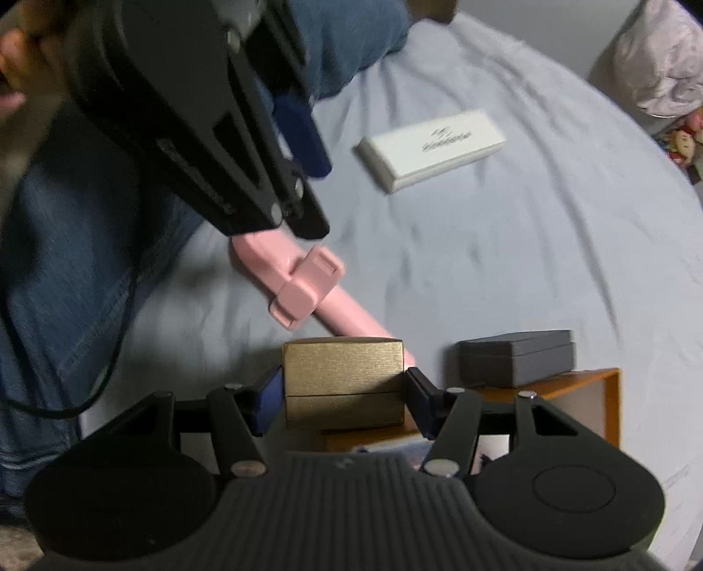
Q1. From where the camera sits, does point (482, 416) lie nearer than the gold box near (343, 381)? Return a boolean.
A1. true

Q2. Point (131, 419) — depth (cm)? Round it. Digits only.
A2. 7

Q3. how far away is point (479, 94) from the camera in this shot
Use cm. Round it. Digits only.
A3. 29

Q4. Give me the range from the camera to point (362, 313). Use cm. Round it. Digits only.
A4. 20

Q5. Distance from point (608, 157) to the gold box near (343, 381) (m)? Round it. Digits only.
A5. 0.58

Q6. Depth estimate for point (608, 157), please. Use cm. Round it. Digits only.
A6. 39

